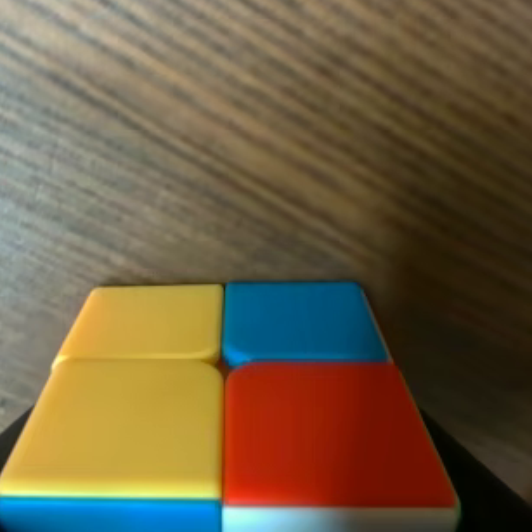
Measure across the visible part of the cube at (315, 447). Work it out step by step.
Actual span ≈ 2.4 cm
Opposite edges: (226, 447), (432, 447)
Span in pixels = 432 − 226 = 206 px
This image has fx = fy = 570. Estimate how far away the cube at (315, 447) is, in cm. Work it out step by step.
Distance = focal length × actual span / span in pixels = 570 × 2.4 / 206 = 6.6 cm
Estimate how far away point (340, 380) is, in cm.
7.5
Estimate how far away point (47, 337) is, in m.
0.111
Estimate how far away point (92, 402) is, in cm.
7.2
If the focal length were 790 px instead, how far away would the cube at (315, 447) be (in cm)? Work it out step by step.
Distance = focal length × actual span / span in pixels = 790 × 2.4 / 206 = 9.2 cm
